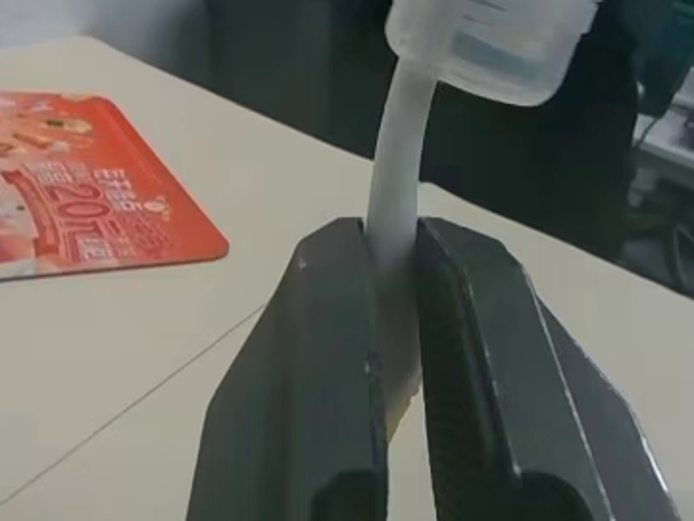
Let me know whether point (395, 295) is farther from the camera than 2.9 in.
yes

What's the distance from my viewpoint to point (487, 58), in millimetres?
94 mm

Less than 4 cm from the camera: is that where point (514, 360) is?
no

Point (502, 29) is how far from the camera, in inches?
4 in

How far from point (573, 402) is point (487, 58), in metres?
0.05 m

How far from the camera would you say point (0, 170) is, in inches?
21 in

